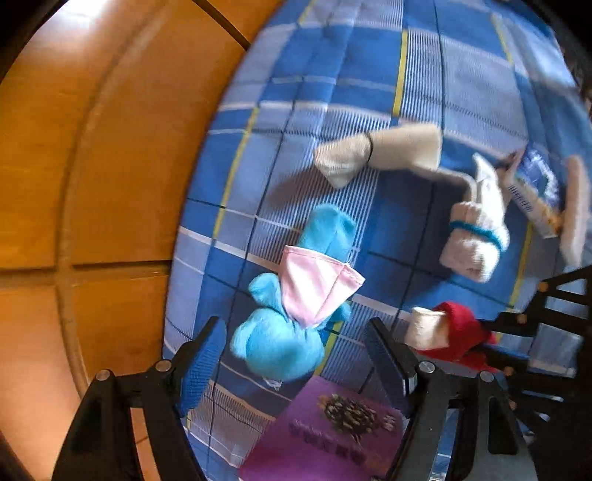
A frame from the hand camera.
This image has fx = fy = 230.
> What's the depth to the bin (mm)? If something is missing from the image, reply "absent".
absent
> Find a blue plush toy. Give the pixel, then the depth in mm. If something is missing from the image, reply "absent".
(281, 333), 153 mm
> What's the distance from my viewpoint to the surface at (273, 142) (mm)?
About 214 mm
